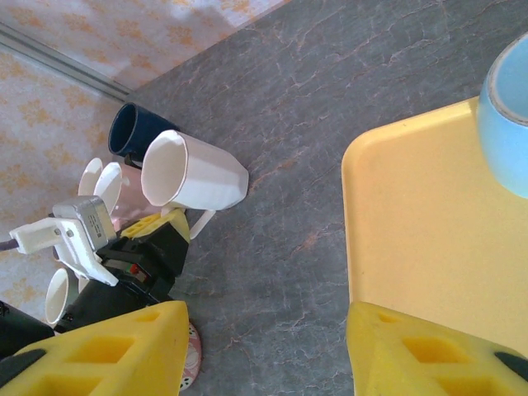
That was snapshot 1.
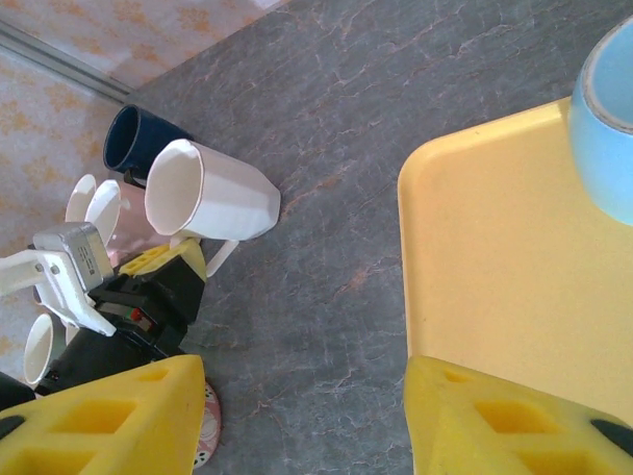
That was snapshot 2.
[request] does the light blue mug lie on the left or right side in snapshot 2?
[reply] right
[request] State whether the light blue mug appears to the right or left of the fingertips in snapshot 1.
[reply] right
